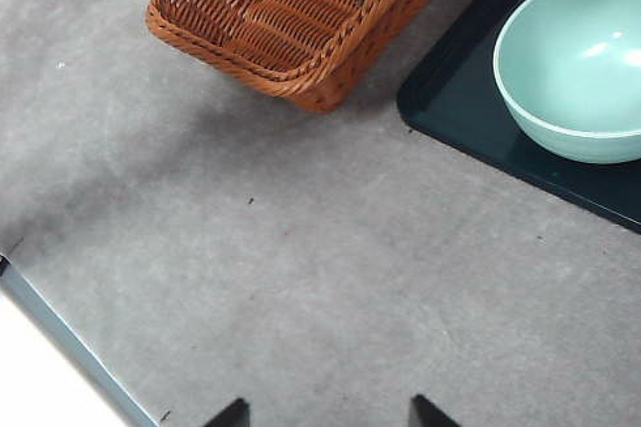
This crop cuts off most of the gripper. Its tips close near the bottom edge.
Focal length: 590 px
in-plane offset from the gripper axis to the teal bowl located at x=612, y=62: Right by 0.175 m / up by 0.063 m
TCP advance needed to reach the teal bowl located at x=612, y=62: 0.281 m
